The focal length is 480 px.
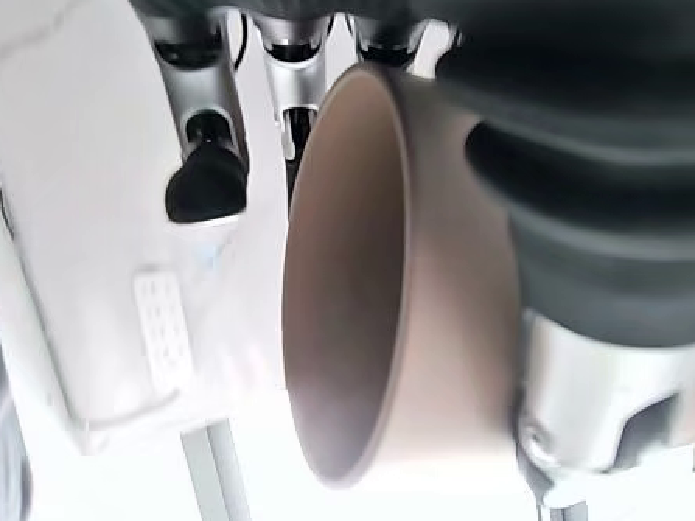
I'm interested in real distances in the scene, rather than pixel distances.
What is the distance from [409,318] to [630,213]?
39mm

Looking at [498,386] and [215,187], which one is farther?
[215,187]

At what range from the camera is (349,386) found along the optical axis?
5.71 inches

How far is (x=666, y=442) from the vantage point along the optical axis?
0.081 metres

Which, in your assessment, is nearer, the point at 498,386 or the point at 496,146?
the point at 496,146

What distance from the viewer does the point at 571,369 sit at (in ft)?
0.245

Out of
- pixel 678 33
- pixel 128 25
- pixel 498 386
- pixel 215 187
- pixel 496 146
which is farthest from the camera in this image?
pixel 128 25

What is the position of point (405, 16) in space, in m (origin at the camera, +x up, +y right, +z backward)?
(0.047, 0.011, -0.092)

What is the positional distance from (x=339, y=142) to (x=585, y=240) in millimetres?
90

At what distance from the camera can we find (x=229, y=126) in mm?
135

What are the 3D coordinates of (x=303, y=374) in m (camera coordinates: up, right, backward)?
(-0.035, -0.013, -0.149)

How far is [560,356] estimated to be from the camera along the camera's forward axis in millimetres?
75

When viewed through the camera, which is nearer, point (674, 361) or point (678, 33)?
point (678, 33)

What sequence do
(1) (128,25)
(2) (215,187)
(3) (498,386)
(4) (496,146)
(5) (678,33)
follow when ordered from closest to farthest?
(5) (678,33)
(4) (496,146)
(3) (498,386)
(2) (215,187)
(1) (128,25)

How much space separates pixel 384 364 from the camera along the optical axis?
145mm

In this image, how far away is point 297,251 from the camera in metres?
0.154

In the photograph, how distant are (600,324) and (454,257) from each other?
0.026m

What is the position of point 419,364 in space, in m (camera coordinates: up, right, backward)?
(-0.019, 0.013, -0.086)

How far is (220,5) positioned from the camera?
0.091 m

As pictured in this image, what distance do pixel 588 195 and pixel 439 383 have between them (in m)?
0.045

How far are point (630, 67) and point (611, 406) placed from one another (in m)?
0.053

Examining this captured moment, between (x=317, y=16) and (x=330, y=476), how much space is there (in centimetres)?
9.9

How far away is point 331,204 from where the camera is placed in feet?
0.493
